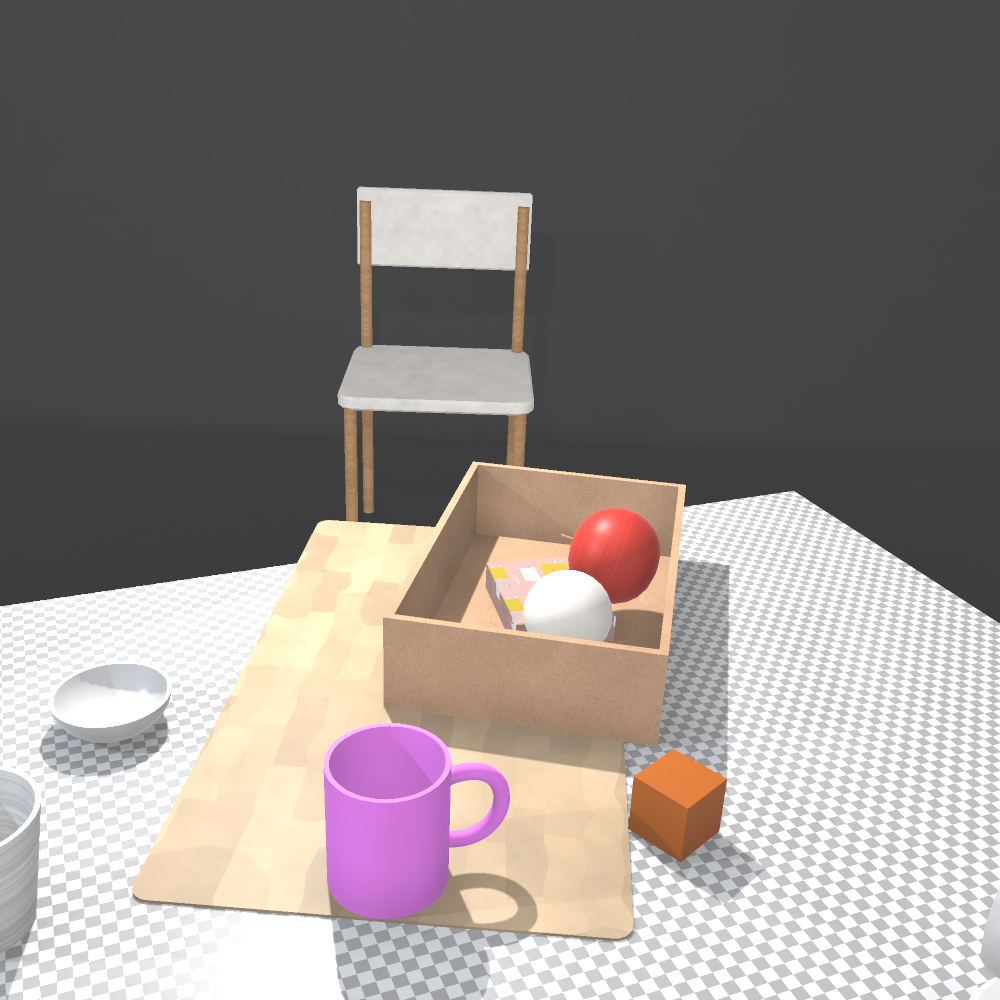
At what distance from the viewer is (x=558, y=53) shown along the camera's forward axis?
119.91 inches

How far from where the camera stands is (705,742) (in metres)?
0.794

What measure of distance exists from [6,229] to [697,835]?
3136mm

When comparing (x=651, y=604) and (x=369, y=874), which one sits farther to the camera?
(x=651, y=604)

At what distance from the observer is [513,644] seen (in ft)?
2.537

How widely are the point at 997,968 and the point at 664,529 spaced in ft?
1.899

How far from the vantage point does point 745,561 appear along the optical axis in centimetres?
105.6

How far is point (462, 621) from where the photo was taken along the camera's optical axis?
925 millimetres

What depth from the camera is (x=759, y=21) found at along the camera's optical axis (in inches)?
118.81

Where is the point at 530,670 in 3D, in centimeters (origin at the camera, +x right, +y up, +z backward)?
(2.1, -11.9, -77.9)

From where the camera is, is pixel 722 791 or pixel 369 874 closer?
pixel 369 874

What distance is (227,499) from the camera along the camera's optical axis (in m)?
3.039

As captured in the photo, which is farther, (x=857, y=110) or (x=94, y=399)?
(x=94, y=399)

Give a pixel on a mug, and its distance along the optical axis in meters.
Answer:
[398,835], 0.605 meters

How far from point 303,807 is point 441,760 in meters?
0.123

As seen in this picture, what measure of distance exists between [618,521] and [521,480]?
18.5cm

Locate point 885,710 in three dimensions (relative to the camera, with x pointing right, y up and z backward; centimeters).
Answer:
(29.0, -15.9, -83.9)

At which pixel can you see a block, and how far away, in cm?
(677, 804), 66.7 cm

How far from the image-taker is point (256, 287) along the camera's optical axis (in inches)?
130.01
